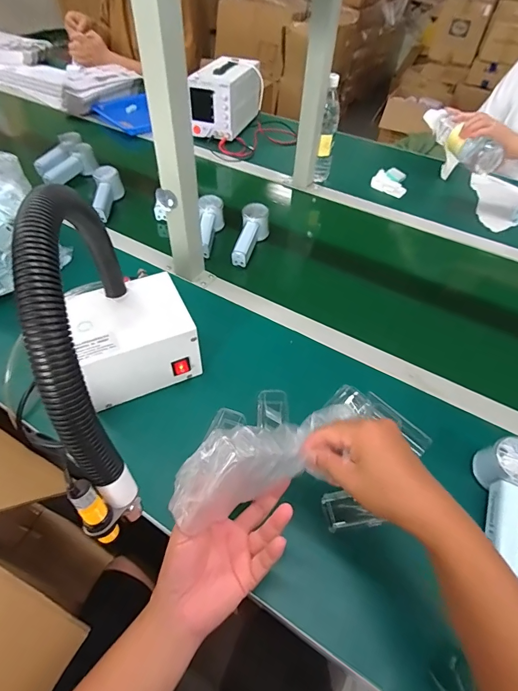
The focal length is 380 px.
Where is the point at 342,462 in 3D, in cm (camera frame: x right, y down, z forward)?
(7.6, 10.7, 34.3)

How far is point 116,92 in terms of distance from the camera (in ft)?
4.12

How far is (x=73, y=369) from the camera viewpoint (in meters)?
0.25

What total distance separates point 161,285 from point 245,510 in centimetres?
31.9

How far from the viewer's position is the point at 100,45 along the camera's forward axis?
1.45 meters

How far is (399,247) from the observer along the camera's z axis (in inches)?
43.81

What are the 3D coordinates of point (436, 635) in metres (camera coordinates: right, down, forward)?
(0.174, 0.284, 0.368)

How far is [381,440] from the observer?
1.068ft

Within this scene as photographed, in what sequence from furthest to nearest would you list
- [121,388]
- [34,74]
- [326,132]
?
[34,74], [326,132], [121,388]

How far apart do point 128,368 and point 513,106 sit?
49.36 inches

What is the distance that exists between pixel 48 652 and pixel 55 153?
104.0cm

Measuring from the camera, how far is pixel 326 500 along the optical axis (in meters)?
0.43

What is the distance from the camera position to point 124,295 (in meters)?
0.53

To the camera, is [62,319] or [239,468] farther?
[239,468]

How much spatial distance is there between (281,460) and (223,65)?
48.29 inches

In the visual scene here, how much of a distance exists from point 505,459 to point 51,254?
1.665 ft

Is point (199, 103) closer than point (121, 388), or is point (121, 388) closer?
point (121, 388)

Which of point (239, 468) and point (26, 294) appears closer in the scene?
point (26, 294)

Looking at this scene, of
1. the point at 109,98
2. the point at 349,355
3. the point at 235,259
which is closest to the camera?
the point at 349,355

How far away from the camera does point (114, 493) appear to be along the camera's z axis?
30.8 cm

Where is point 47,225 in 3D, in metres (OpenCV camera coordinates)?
(-0.145, -0.082, 0.258)

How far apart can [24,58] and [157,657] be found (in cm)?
212.6

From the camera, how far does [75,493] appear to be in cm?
27.6
